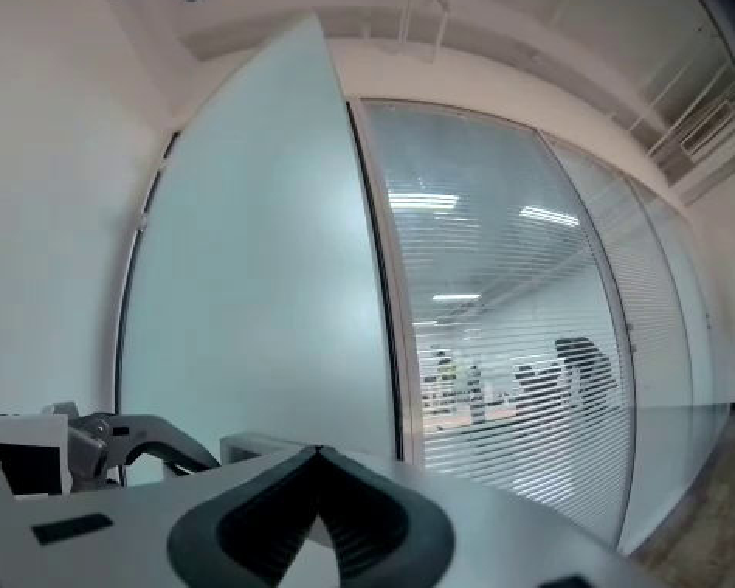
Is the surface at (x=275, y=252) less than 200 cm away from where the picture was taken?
Yes.
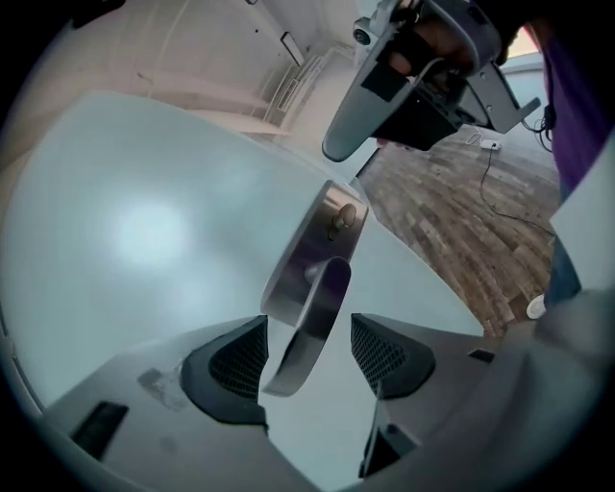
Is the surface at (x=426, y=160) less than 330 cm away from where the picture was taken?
Yes.
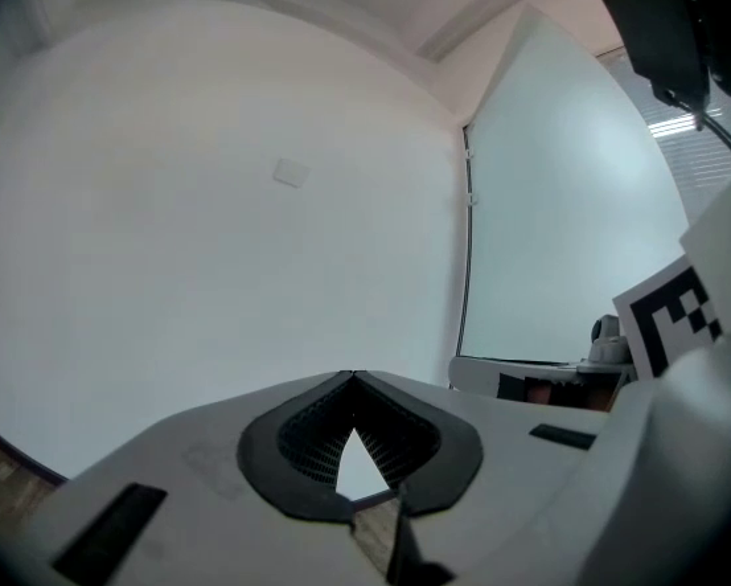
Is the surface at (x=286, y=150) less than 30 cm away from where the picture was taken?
No.
